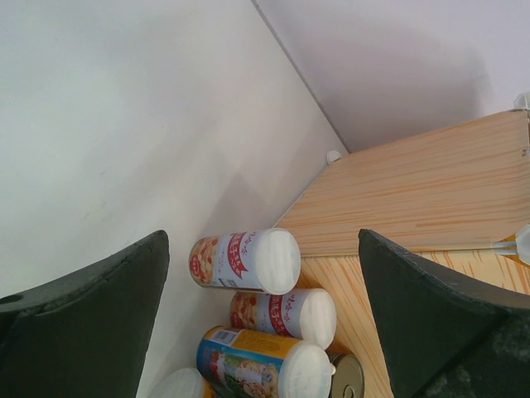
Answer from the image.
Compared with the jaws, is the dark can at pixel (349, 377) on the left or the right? right
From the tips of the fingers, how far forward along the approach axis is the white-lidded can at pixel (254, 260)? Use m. about 0.072m
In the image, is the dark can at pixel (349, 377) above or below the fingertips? below
